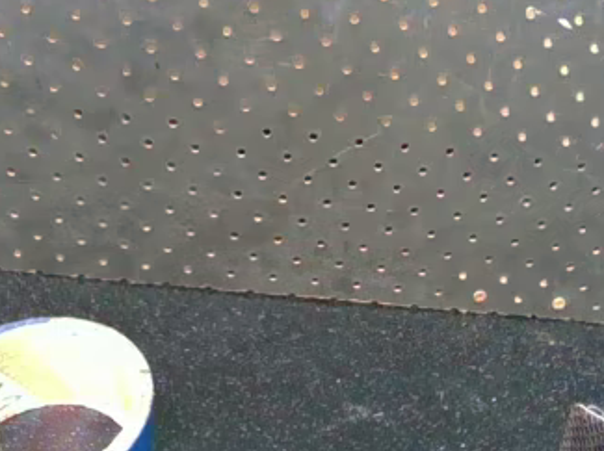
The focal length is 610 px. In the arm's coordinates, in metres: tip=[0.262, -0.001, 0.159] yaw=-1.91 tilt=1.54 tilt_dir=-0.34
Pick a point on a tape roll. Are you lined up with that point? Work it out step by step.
Tape roll: pixel (54, 372)
Going straight down, the gripper lands: below the picture
Error right in the picture ≈ -0.093 m
Error up in the picture ≈ 0.136 m
Picture right, in the arm's axes = (cos(yaw), sin(yaw)) = (cos(-1.91), sin(-1.91)) = (-0.333, -0.943)
Picture up, in the arm's axes = (-sin(yaw), cos(yaw)) = (0.943, -0.333)
Move = error right × picture right + error up × picture up = -0.093 × (-0.333, -0.943) + 0.136 × (0.943, -0.333) = (0.159, 0.042) m
Goal = tip + move = (0.262, -0.001) + (0.159, 0.042) = (0.421, 0.041) m
Distance to move = √(0.159² + 0.042²) = 0.164 m
Lined up (within 0.02 m)? 0.164 ≥ 0.02, so no
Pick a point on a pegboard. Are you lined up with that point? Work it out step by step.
Pegboard: pixel (508, 103)
Going straight down, the gripper lands: below the picture
Error right in the picture ≈ 0.118 m
Error up in the picture ≈ 0.251 m
Picture right, in the arm's axes = (cos(yaw), sin(yaw)) = (cos(-1.91), sin(-1.91)) = (-0.333, -0.943)
Picture up, in the arm's axes = (-sin(yaw), cos(yaw)) = (0.943, -0.333)
Move = error right × picture right + error up × picture up = 0.118 × (-0.333, -0.943) + 0.251 × (0.943, -0.333) = (0.197, -0.195) m
Goal = tip + move = (0.262, -0.001) + (0.197, -0.195) = (0.459, -0.196) m
Distance to move = √(0.197² + (-0.195)²) = 0.277 m
Lined up (within 0.02 m)? 0.277 ≥ 0.02, so no
